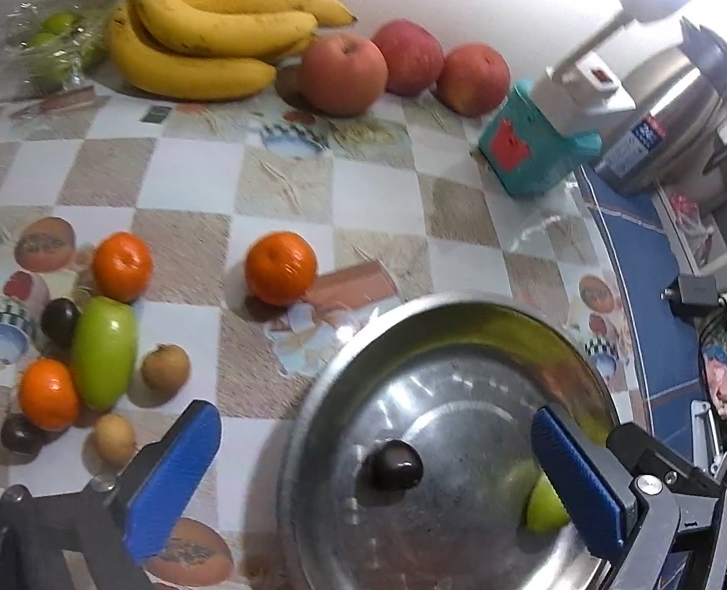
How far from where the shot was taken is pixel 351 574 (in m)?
0.161

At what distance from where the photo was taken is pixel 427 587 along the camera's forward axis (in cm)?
16.9

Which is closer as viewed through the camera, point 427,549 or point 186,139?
point 427,549

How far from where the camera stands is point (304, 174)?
25.4 cm

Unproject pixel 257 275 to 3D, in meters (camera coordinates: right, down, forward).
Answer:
(-0.055, -0.010, 0.189)

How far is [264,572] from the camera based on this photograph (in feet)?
0.496

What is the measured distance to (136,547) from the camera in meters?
0.053

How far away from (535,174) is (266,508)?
1.047ft

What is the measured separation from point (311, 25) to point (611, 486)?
0.335 metres

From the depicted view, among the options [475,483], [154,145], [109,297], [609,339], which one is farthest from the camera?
[609,339]

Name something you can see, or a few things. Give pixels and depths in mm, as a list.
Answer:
- green fruit (540, 508): 197 mm
- dark fruit (392, 465): 175 mm
- orange (279, 267): 188 mm
- tabletop (305, 182): 252 mm

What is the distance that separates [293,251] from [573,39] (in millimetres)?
453

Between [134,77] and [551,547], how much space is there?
0.479 meters

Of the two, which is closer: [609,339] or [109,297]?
[109,297]

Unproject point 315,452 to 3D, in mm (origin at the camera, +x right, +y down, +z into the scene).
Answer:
(-23, 76, 169)

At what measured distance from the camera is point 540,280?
286 mm

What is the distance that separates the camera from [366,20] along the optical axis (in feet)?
1.069

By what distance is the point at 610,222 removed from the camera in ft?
1.205
